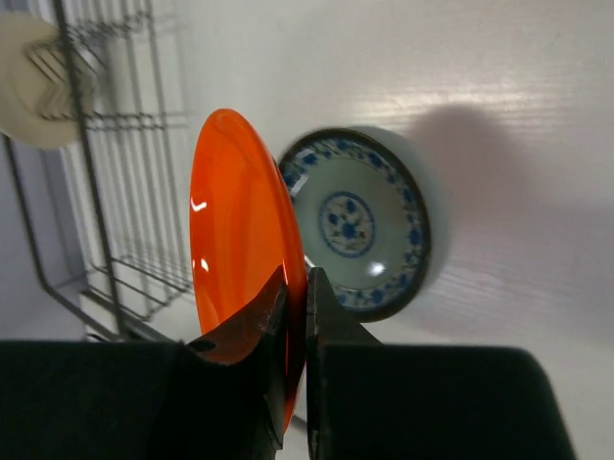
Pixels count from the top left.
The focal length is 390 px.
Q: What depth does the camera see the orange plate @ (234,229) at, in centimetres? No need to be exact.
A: Close to 21cm.
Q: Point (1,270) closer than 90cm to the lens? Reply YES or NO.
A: YES
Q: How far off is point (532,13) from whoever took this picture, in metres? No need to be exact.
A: That's 0.19m.
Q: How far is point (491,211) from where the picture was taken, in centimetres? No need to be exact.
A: Approximately 23cm.
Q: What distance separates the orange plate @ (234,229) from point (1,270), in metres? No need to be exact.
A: Roughly 0.70m.
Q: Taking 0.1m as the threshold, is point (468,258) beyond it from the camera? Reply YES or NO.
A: YES
